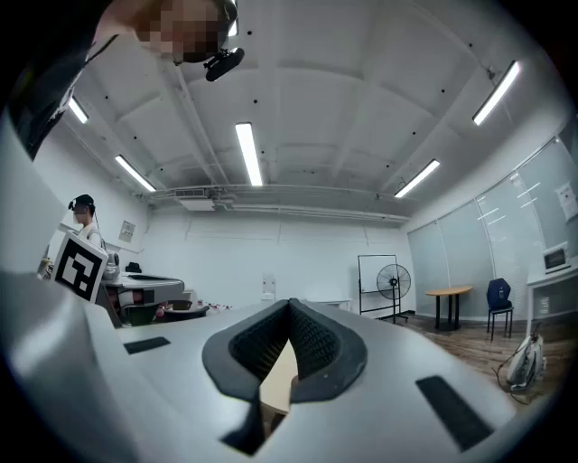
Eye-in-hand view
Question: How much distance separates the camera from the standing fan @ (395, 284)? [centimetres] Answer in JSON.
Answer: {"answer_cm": 253.9}

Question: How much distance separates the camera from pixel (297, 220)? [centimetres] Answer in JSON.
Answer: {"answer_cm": 357.1}

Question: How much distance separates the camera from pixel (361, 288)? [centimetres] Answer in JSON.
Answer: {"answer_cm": 279.0}

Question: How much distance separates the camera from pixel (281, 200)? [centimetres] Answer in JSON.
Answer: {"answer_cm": 356.4}

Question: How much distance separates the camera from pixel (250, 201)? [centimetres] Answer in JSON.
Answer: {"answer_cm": 351.3}

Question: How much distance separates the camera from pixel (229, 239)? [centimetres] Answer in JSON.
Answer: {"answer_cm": 327.1}

